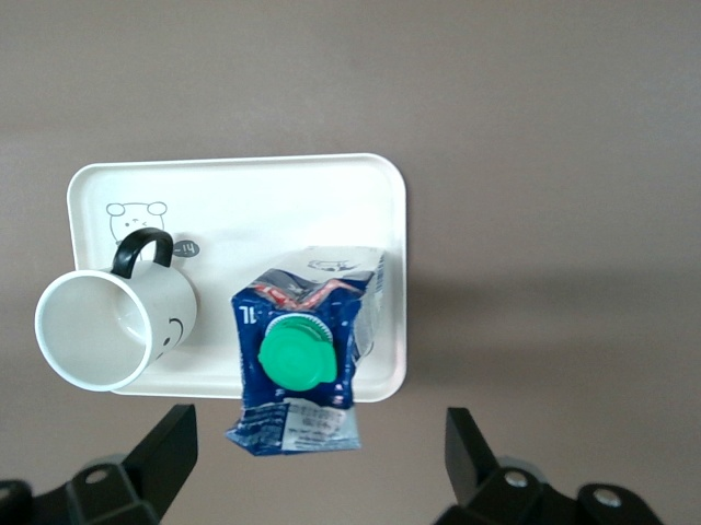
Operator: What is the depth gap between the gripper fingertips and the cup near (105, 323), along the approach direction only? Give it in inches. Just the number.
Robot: 8.6
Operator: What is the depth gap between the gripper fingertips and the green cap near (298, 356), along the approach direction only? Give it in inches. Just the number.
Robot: 0.6
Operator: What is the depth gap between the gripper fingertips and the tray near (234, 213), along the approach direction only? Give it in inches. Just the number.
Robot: 9.1
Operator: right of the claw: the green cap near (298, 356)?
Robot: No.
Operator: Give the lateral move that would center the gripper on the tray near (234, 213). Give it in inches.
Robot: 3.7 to the left
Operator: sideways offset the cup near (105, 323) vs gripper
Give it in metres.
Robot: 0.211 to the left
